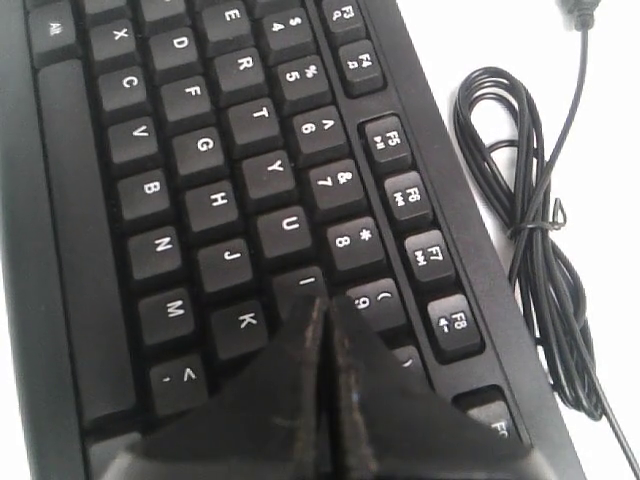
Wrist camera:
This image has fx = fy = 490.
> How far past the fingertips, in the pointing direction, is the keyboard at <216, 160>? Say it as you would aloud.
Five centimetres
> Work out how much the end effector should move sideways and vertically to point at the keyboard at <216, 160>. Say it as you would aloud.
Three centimetres to the left / four centimetres up
